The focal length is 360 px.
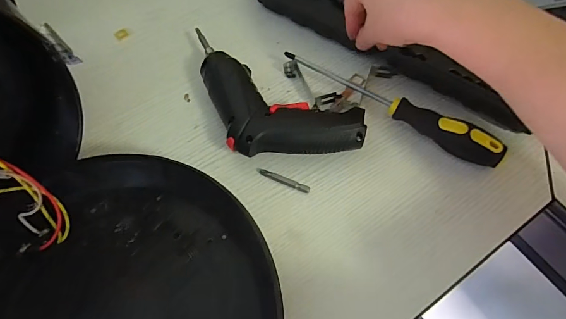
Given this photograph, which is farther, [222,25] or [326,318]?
[222,25]

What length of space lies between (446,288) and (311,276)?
0.350 ft

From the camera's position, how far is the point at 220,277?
11.31 inches

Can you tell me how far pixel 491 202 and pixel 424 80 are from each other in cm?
13.4

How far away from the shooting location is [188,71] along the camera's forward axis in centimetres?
39.1

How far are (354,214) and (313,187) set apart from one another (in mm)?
43

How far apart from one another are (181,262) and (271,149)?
0.392 feet

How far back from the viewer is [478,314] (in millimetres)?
648

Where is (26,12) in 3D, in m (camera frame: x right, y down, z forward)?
(-0.294, -0.168, 0.417)

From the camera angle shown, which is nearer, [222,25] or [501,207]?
[501,207]

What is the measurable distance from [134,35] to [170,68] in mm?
76

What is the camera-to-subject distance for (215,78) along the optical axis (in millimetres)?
344

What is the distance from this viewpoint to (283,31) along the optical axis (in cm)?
41.3

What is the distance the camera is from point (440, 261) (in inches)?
11.69

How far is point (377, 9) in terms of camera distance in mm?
272

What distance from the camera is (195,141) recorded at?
354 millimetres

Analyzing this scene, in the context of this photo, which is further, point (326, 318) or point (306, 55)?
point (306, 55)

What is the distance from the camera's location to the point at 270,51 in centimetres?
40.2

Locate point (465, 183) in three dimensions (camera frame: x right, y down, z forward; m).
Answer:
(0.165, 0.022, 0.330)

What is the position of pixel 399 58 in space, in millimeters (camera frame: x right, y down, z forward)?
(119, -103, 372)

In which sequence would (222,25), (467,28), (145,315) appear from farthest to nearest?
(222,25) → (145,315) → (467,28)

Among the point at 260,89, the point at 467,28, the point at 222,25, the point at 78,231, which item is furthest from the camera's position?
the point at 222,25

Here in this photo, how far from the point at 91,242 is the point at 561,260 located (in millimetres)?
478
